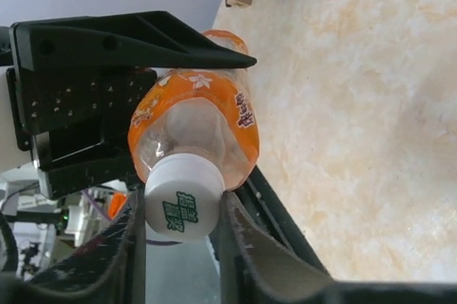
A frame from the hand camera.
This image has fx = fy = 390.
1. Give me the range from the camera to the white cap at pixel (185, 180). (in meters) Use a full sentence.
The white cap at pixel (185, 180) appears at a camera distance of 0.13 m.
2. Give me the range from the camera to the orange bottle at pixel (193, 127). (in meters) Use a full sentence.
The orange bottle at pixel (193, 127) appears at a camera distance of 0.17 m.
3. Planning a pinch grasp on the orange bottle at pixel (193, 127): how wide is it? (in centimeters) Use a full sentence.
The orange bottle at pixel (193, 127) is roughly 6 cm across.
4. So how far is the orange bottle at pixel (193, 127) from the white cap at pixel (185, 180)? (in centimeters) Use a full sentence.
The direct distance between the orange bottle at pixel (193, 127) and the white cap at pixel (185, 180) works out to 4 cm.
